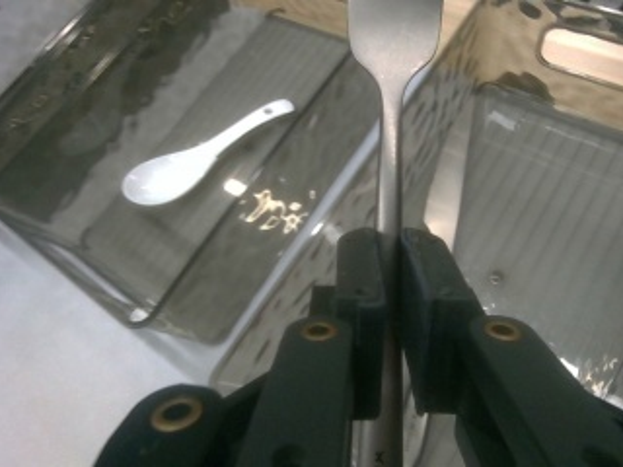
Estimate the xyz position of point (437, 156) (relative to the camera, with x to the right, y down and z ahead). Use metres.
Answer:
(0.082, -0.050, 0.270)

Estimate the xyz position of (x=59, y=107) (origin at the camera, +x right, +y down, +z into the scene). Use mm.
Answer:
(-176, -88, 313)

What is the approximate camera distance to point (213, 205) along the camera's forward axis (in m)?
0.311

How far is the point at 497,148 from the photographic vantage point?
26.8cm

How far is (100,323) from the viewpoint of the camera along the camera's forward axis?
0.301 metres

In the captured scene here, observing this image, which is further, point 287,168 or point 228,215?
point 287,168

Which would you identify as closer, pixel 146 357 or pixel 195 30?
pixel 146 357

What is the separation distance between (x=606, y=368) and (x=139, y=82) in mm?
382

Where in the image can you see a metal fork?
[386,117]

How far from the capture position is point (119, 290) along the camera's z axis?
298 millimetres

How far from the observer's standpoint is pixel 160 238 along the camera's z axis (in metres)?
0.313

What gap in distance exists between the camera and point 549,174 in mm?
252

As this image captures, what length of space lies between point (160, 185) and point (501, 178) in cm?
23.1

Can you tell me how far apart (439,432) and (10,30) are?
479 mm

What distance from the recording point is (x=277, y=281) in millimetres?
192

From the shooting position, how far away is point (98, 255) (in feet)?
1.058

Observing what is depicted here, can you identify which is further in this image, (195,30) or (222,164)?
(195,30)

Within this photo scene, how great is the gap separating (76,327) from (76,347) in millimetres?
14
